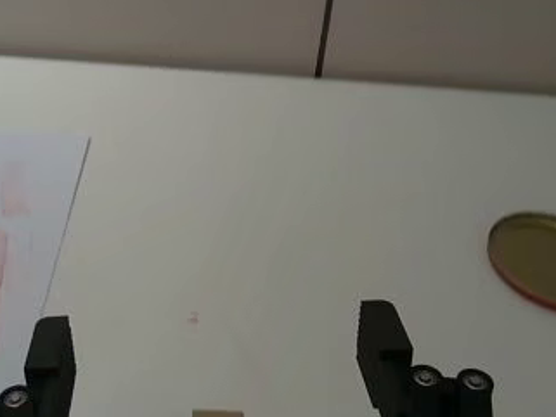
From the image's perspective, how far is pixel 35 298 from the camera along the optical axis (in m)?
0.315

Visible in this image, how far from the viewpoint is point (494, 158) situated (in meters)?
0.422

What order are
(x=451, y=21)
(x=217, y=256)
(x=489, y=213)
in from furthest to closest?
1. (x=451, y=21)
2. (x=489, y=213)
3. (x=217, y=256)

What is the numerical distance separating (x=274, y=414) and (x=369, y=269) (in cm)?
9.5

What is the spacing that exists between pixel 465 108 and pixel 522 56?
74 millimetres

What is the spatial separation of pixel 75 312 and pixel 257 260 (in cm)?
9.3

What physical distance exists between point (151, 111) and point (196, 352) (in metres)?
0.172

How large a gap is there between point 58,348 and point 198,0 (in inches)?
13.56

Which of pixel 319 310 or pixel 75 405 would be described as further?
pixel 319 310

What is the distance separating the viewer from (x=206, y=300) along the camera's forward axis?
0.328 metres

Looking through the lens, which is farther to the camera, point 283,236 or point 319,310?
point 283,236

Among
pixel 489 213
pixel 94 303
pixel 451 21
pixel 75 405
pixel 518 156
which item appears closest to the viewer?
pixel 75 405

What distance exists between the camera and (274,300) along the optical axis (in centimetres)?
33.3

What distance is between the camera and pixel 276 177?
390 mm

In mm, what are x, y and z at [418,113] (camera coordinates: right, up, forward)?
(88, 61, 444)

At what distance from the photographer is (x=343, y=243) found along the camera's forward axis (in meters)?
0.363

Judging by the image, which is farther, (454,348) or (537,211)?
(537,211)

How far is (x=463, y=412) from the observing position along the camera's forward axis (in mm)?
150

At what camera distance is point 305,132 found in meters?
0.421

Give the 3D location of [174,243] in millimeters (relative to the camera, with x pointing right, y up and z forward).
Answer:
(-54, -18, 349)

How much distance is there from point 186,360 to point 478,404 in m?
0.175

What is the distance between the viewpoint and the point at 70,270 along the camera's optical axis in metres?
0.329

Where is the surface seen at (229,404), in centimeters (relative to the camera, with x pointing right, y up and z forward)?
(-2.1, -8.2, 29.3)
